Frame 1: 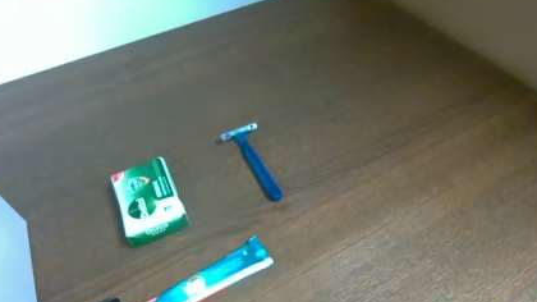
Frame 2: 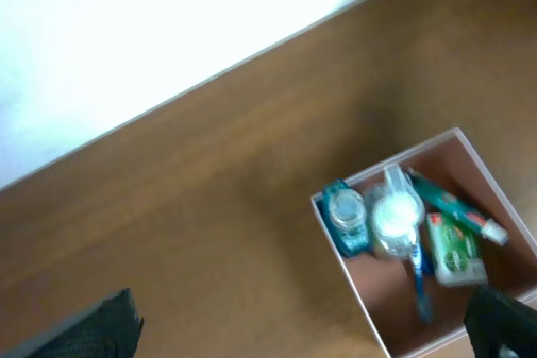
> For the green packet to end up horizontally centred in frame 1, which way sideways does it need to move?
right
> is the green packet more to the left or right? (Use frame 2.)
right
